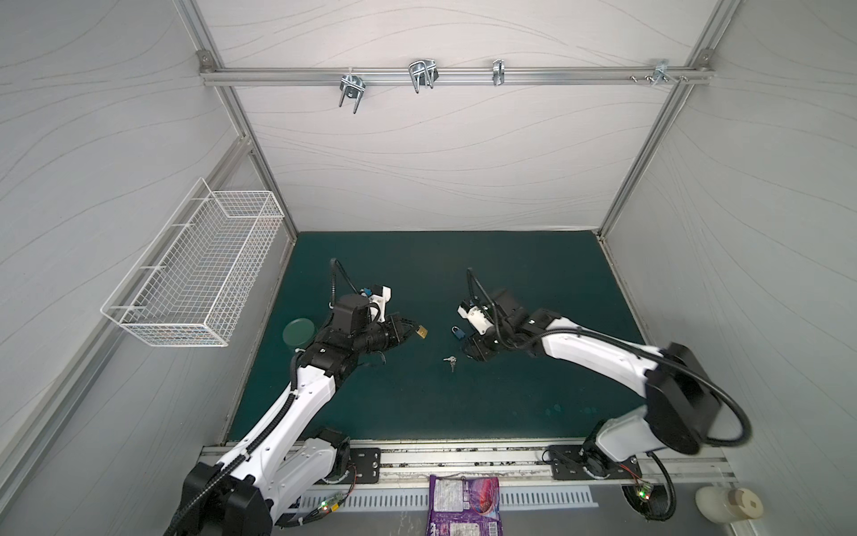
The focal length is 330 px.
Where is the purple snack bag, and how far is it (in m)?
(454, 503), 0.688 m
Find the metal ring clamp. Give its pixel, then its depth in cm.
(498, 77), 79.7 cm
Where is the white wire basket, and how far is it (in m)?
(193, 285), 0.698 m
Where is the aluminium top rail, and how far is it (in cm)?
(212, 77), 78.9 cm
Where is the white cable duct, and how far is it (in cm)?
(311, 502), 70.9 cm
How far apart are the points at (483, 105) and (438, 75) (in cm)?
16.2
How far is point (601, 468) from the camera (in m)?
0.656
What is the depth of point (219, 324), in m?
0.585
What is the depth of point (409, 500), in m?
0.715
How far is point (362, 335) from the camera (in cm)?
65.9
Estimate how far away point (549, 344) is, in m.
0.585
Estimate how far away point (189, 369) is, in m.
0.733
